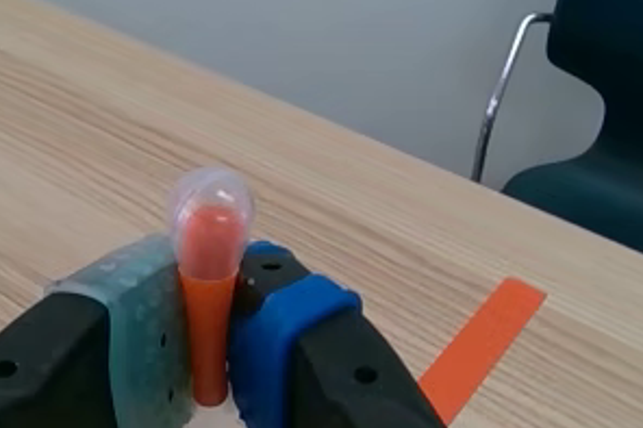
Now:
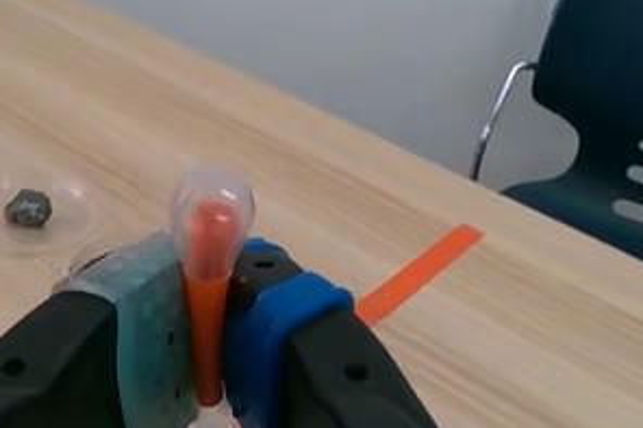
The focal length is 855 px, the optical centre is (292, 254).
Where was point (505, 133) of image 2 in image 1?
[512, 105]
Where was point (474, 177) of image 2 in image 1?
[478, 172]
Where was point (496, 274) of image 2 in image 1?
[577, 376]
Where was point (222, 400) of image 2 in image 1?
on the gripper
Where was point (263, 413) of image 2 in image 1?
on the gripper
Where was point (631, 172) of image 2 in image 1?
out of view
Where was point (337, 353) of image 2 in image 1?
on the gripper
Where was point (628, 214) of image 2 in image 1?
out of view
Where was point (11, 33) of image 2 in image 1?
out of view
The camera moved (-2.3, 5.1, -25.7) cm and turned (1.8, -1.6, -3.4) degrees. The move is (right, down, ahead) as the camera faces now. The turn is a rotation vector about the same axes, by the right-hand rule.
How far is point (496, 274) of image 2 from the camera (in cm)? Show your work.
In image 1: (577, 376)
Lens distortion: small
Without the rotation = (577, 376) rotated by (-1.8, 1.6, 3.4) degrees = (597, 423)
Parallax in y = 423 - 274 = 149 px
Pixels from centre = 423 - 254 = 169 px
Depth = (focal length * move down - pixels from centre * move ahead) / parallax = (855 * 5.1 - 169 * (-25.7)) / 149 = (4360.5 - (-4343.3)) / 149 = 8703.8 / 149 = 58.4 cm
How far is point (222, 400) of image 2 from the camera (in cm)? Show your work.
In image 1: it moves with the camera, so can't triangulate
Depth by eye: about 11.7 cm
